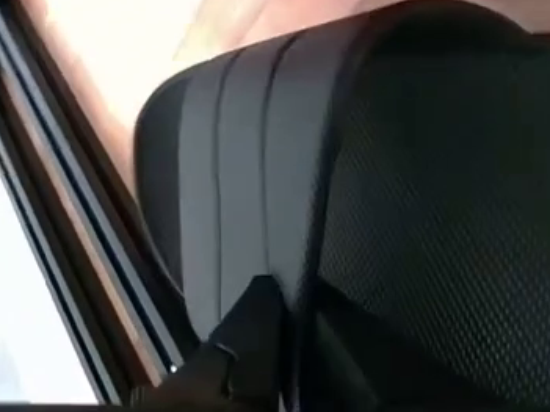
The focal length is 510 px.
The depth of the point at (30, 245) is 279 mm.
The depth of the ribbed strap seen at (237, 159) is 113 mm.
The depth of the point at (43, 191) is 286 mm.
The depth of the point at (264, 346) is 72 mm.
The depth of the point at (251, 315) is 83 mm.
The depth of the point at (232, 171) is 116 mm.
